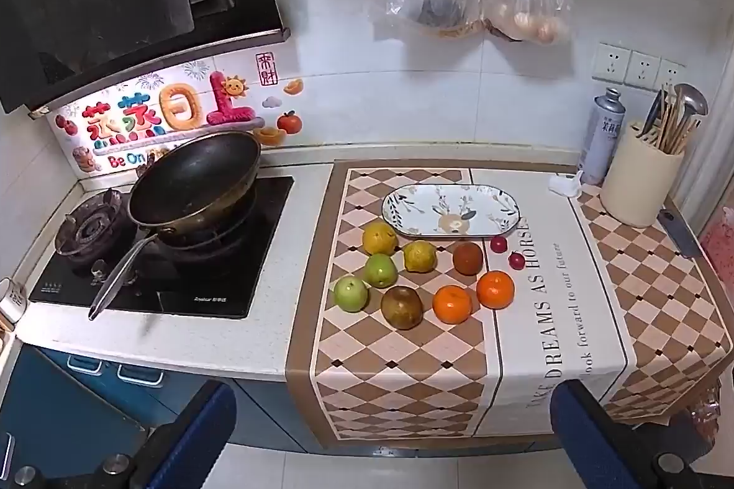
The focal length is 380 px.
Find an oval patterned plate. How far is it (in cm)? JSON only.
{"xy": [418, 210], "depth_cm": 78.0}
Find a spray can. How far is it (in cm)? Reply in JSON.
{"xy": [607, 112], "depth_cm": 69.7}
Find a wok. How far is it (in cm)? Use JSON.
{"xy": [187, 193], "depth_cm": 76.6}
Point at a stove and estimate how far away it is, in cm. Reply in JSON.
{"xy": [207, 277], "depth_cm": 68.7}
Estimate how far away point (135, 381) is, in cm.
64.3
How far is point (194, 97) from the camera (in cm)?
77.6
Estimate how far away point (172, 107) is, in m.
0.790
